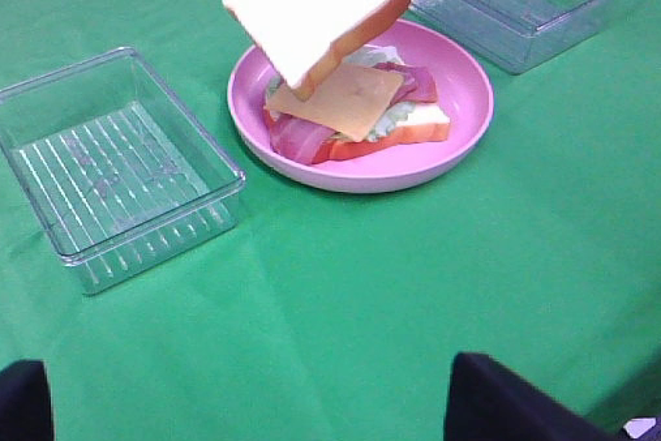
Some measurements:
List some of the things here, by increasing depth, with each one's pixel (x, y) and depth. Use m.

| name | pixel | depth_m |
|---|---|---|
| pink ham slice | [297, 140] | 0.494 |
| cheese slice | [350, 102] | 0.508 |
| pink plate | [464, 89] | 0.535 |
| shredded lettuce | [368, 55] | 0.555 |

